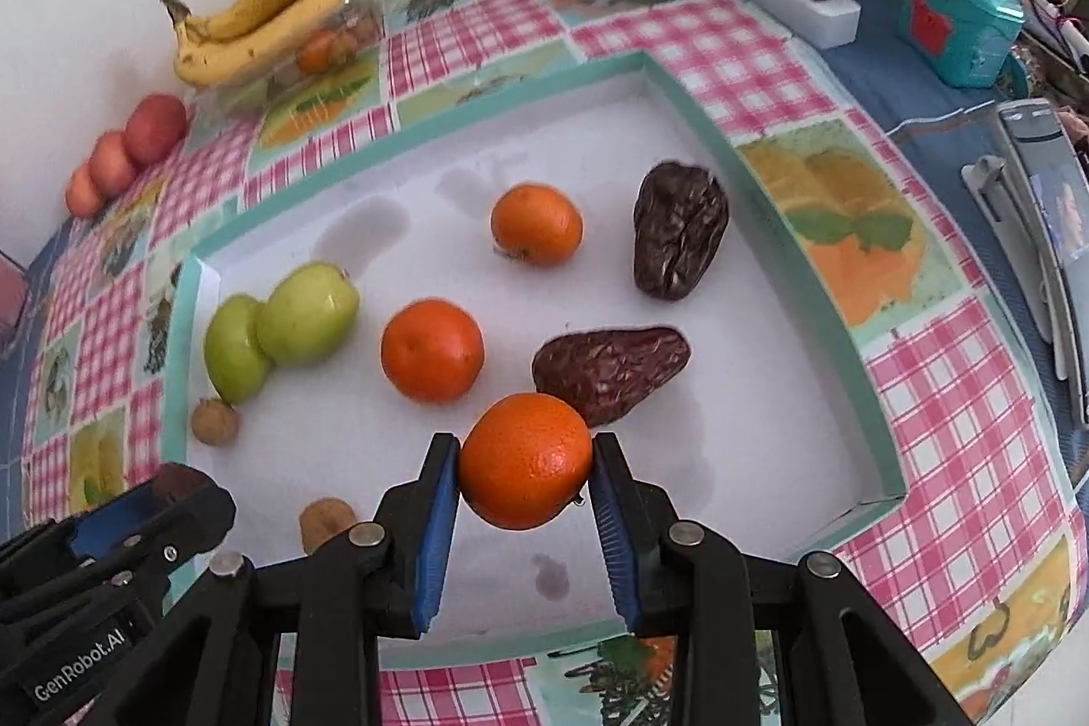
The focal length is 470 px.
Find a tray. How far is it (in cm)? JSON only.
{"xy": [769, 441], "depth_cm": 14.7}
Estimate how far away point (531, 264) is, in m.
0.186
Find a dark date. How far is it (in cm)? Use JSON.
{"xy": [604, 372], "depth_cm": 14.4}
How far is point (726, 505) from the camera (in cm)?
14.3
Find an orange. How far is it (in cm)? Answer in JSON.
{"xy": [528, 454], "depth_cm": 10.3}
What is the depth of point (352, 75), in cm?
30.9
